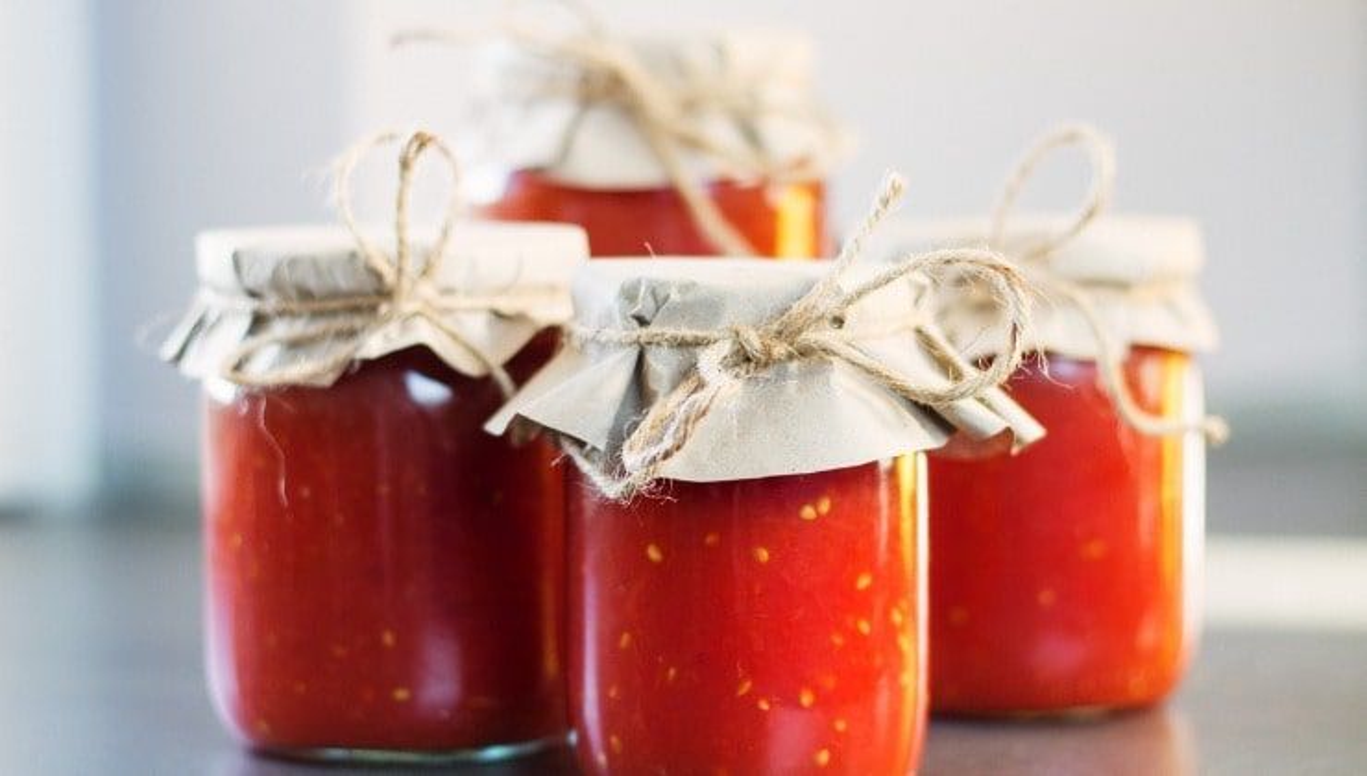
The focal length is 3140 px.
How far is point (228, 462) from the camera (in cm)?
71.6
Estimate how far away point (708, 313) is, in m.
0.639
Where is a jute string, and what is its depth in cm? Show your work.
Location: (798, 346)
Endpoints: (566, 442), (1020, 276)
Apparent size = sqrt((1020 - 566)^2 + (442 - 276)^2) = 483 px
Physical size ≈ 9.8 cm
Depth = focal length * physical size / apparent size = 3140 * 9.8 / 483 = 63.7 cm
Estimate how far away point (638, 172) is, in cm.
81.5
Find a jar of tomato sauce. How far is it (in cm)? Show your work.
Location: (381, 490)
Endpoints: (362, 242), (396, 756)
Apparent size = sqrt((396 - 362)^2 + (756 - 242)^2) = 515 px
Physical size ≈ 11.6 cm
Depth = focal length * physical size / apparent size = 3140 * 11.6 / 515 = 70.7 cm
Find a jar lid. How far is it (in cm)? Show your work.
Location: (754, 370)
Endpoints: (555, 359), (1037, 425)
Apparent size = sqrt((1037 - 555)^2 + (425 - 359)^2) = 486 px
Physical size ≈ 9.9 cm
Depth = focal length * physical size / apparent size = 3140 * 9.9 / 486 = 64.0 cm
